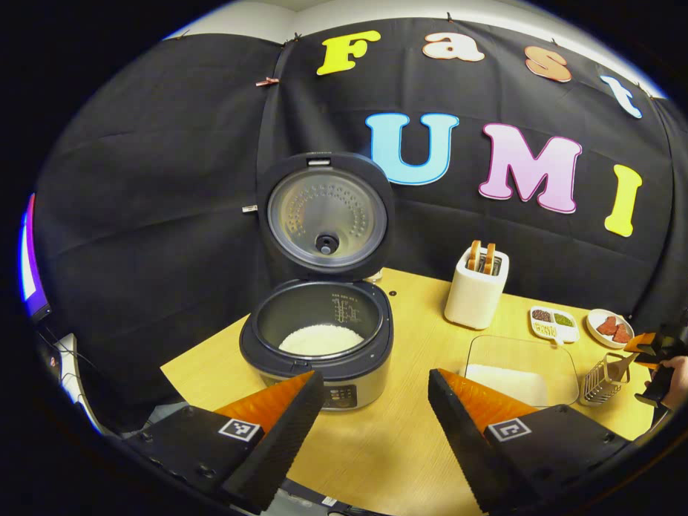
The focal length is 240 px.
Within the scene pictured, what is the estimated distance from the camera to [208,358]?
1.376ft

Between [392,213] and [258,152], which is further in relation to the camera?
[258,152]

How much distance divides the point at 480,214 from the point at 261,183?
63.8 cm

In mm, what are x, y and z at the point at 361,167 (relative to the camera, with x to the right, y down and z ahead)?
(20, -144, 310)

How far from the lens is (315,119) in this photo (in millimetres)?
809

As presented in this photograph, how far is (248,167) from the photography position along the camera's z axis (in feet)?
2.94

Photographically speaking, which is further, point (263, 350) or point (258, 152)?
point (258, 152)

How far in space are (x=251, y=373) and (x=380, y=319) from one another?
29.4 cm

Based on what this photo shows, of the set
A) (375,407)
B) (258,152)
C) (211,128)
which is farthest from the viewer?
(258,152)

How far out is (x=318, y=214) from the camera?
39.2cm

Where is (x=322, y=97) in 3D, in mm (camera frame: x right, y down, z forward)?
(-119, -752, 770)

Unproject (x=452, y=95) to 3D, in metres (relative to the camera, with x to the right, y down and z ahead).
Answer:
(0.329, -0.626, 0.549)

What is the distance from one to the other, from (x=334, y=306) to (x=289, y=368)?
21.3 cm

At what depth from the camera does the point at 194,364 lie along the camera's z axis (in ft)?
1.30

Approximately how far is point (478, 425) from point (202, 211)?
3.186ft

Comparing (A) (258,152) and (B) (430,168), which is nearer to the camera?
(B) (430,168)

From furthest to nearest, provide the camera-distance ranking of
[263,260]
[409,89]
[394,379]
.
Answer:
[263,260] → [409,89] → [394,379]

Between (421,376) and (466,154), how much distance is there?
2.332ft

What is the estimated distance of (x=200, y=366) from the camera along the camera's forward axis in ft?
1.29

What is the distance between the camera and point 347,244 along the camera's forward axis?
16.40 inches

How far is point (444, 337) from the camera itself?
47.8 centimetres

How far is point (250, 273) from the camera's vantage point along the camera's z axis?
1.02 metres

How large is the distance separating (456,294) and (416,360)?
0.20 m
